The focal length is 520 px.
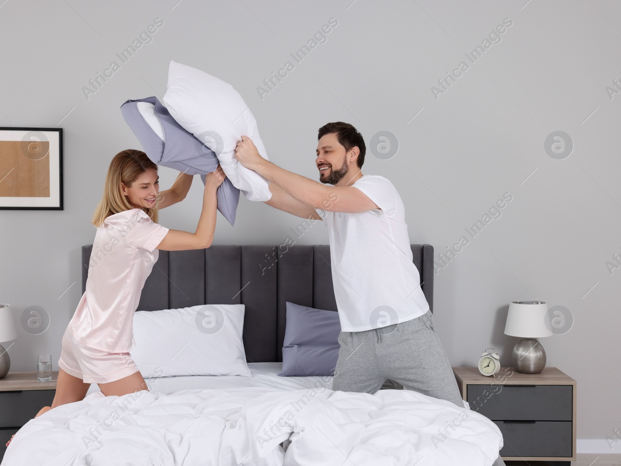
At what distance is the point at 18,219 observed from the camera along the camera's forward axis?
9.84 ft

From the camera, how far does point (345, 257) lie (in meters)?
1.97

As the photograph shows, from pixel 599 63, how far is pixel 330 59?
64.1 inches

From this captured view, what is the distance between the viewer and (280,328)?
2.94 m

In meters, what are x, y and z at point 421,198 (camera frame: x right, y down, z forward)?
(0.67, -0.21, 3.14)

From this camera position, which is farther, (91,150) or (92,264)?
(91,150)

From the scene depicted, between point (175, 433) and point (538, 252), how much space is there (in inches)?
99.3

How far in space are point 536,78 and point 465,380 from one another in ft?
6.05

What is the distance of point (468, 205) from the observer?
3.15 meters

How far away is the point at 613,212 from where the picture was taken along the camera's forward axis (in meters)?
3.17

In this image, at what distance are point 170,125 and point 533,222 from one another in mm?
2288

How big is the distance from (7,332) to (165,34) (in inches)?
75.0

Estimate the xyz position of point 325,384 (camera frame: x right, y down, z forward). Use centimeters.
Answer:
(7, 75, 256)

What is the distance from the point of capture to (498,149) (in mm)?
3154

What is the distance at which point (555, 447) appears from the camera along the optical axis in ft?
9.08

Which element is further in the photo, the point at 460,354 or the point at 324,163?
the point at 460,354

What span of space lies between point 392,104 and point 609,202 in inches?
56.7

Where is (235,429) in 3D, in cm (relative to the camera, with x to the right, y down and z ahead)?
(-20, 52, 137)

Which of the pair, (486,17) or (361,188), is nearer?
(361,188)

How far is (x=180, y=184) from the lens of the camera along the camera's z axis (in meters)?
2.29

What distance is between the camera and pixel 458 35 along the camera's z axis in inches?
123
